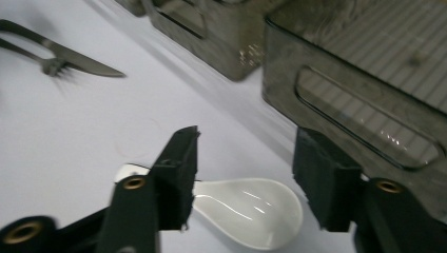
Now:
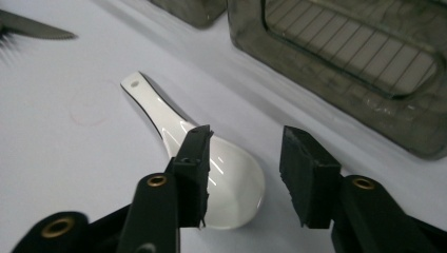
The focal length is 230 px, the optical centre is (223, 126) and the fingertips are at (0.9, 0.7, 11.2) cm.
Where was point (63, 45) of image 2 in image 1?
[114, 83]
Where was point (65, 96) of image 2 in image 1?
[113, 129]
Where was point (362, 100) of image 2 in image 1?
[374, 163]
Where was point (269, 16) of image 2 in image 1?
[303, 82]
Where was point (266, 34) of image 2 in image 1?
[293, 95]
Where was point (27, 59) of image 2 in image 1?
[82, 91]
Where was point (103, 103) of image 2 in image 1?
[146, 139]
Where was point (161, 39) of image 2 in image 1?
[200, 87]
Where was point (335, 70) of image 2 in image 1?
[349, 134]
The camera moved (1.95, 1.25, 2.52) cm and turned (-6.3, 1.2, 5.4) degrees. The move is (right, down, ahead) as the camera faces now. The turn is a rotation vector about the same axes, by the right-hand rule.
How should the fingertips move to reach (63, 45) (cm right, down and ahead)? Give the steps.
Same point in image 1: (114, 83)
Lens distortion: small
With the camera's turn undone = (114, 83) rotated by (6.3, -1.2, -5.4) degrees = (100, 67)
Shift in x = 100 − 63 = 37 px
Pixels from centre = 100 − 223 = -123 px
Depth = (focal length × move right − pixels from centre × move ahead) / shift = (230 × 1.95 − (-123) × 2.52) / 37 = (448.5 − (-309.96)) / 37 = 758.46 / 37 = 20.5 cm
Right of the camera ≈ -14.4 cm
Down from the camera ≈ -7.3 cm
Offset = (right, down, depth) − fingertips = (-14.4, -7.3, 20.5) − (0.9, 0.7, 11.2) = (-15.3, -8.0, 9.3) cm
Would closing now pinch that exact spot? no
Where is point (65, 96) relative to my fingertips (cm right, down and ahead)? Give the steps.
Same point in image 1: (113, 129)
Lens distortion: small
With the camera's turn undone = (113, 129) rotated by (6.3, -1.2, -5.4) degrees = (106, 114)
Shift in x = 106 − 65 = 41 px
Pixels from centre = 106 − 223 = -117 px
Depth = (focal length × move right − pixels from centre × move ahead) / shift = (230 × 1.95 − (-117) × 2.52) / 41 = (448.5 − (-294.84)) / 41 = 743.34 / 41 = 18.1 cm
Right of the camera = (x − centre x) × depth / focal length = (65 − 223) × 18.1 / 230 = -12.4 cm
Down from the camera = (y − centre y) × depth / focal length = (96 − 126) × 18.1 / 230 = -2.4 cm
Offset = (right, down, depth) − fingertips = (-12.4, -2.4, 18.1) − (0.9, 0.7, 11.2) = (-13.3, -3.1, 6.9) cm
Would closing now pinch that exact spot? no
